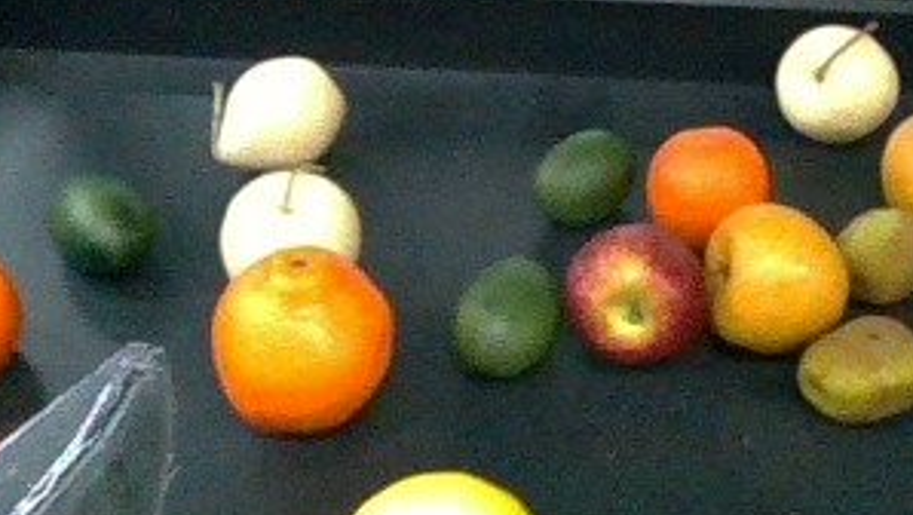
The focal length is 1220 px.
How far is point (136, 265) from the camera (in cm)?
80.6
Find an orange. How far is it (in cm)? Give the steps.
Position in the image: (301, 323)
Edge pixels: (303, 246), (303, 433)
Size in pixels = 433 - 246 = 187 px
Physical size ≈ 9.9 cm
Depth = focal length × physical size / size in pixels = 1220 × 9.9 / 187 = 64.6 cm
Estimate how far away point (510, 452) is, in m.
0.67
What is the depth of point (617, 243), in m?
0.72
